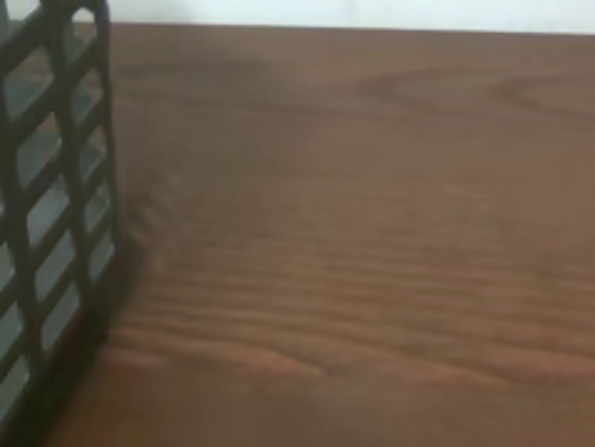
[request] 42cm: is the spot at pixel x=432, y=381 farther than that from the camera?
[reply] No
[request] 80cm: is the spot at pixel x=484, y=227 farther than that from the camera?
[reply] No
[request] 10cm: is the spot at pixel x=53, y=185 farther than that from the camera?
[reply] Yes
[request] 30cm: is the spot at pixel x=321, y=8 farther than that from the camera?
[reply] Yes
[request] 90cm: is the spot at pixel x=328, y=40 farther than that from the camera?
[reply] No
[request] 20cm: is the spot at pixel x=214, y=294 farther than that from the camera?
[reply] Yes
